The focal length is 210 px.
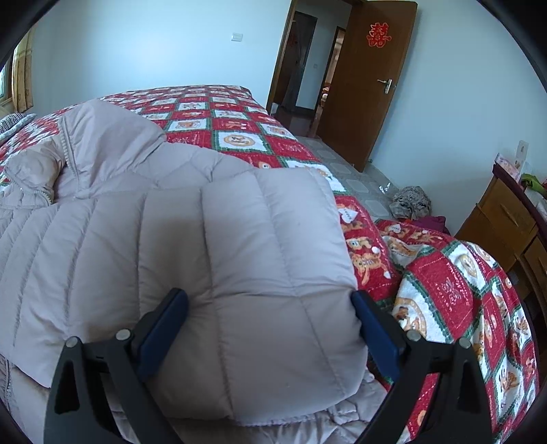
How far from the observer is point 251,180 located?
5.76 inches

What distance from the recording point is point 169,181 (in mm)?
177

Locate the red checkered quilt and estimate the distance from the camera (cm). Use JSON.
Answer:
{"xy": [232, 126], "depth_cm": 37.5}

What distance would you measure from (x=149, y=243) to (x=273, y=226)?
7.8 cm

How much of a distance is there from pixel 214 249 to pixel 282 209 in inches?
1.89

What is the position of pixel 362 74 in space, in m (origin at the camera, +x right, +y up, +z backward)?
(0.973, 1.612, -1.520)

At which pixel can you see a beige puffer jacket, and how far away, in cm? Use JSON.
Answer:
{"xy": [191, 239], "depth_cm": 12.0}

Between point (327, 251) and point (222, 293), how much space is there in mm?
62

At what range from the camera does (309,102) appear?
11.393 ft

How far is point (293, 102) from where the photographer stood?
3.290 meters

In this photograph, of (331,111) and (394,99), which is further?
(331,111)

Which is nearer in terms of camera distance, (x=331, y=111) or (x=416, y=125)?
(x=416, y=125)

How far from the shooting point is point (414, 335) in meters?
0.061

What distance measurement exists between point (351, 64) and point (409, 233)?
7.804 feet

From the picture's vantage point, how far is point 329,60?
2842 millimetres

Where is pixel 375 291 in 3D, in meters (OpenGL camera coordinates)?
(0.091, -0.050, -0.155)

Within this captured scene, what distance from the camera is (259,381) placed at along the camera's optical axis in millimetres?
72

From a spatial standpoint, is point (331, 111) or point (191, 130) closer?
point (191, 130)

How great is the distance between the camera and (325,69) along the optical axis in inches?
117.20
